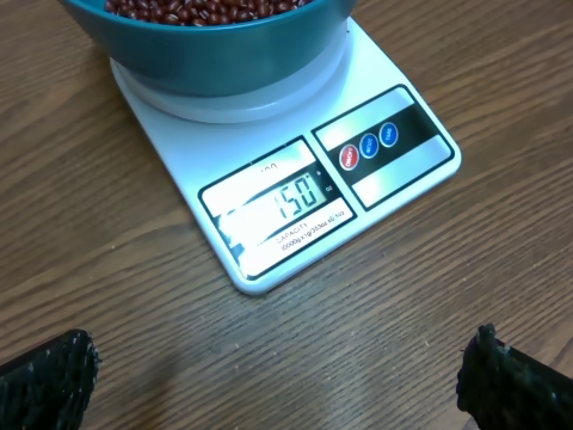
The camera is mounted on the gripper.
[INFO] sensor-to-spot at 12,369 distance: 6.9 cm.
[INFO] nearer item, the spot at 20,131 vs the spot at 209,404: The spot at 209,404.
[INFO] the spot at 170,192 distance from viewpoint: 22.7 cm.
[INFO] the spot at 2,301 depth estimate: 20.1 cm.
